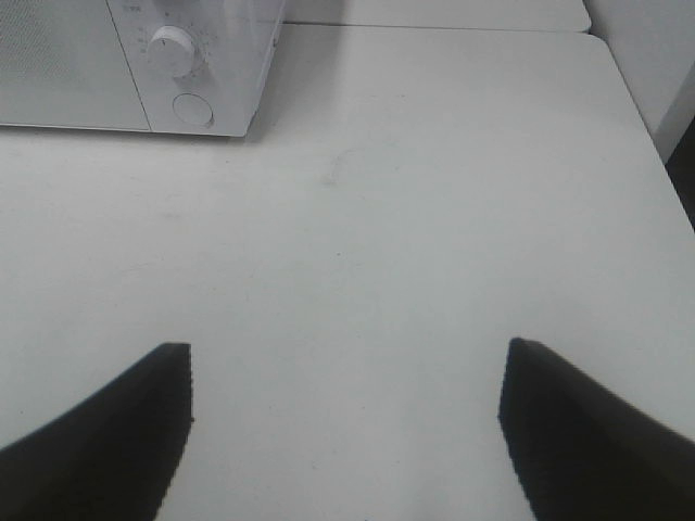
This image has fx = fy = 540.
Prompt: distance from camera to the spot at (659, 482) in centimetres?
Response: 6.7

Prompt: how far apart the spot at (111, 340) and the spot at (39, 64)
Report lengths in centimetres.
Response: 25.5

Prompt: Checking: how far is the spot at (575, 395) from my camera right now in centimetres?
Response: 9.1

Prompt: Say the depth of the spot at (111, 340). Report lengths in centimetres.
Response: 39.8

